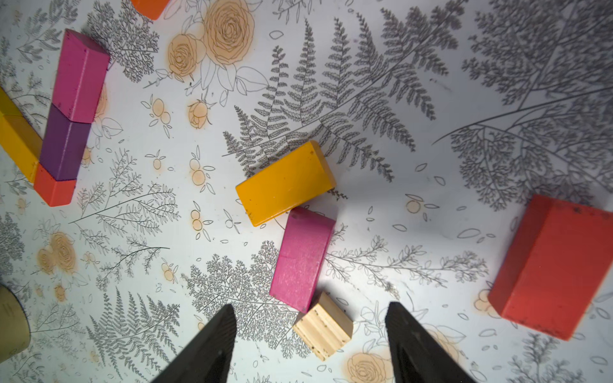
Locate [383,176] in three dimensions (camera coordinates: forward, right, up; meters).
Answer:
(0.129, 0.045, 0.009)

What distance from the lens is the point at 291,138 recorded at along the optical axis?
14.2 cm

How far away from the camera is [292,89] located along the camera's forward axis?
0.447 feet

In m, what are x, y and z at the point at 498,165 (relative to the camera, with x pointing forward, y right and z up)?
(0.112, 0.099, 0.014)

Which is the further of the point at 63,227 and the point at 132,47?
the point at 63,227

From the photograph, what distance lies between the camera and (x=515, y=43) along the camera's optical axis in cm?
10.2

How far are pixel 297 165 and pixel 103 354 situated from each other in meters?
0.322

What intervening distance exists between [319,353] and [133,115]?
0.737 feet

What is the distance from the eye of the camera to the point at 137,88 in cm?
17.4

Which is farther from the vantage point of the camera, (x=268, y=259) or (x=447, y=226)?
(x=268, y=259)

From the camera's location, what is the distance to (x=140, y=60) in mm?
168

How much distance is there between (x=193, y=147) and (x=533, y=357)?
0.250 m

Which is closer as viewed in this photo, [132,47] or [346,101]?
[346,101]

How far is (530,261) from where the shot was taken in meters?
0.102

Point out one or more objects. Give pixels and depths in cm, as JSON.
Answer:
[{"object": "plain wood cube", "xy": [323, 327], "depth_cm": 14.0}]

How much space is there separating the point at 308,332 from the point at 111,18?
26.8cm

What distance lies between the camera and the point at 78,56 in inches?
6.55

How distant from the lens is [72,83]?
0.567 feet
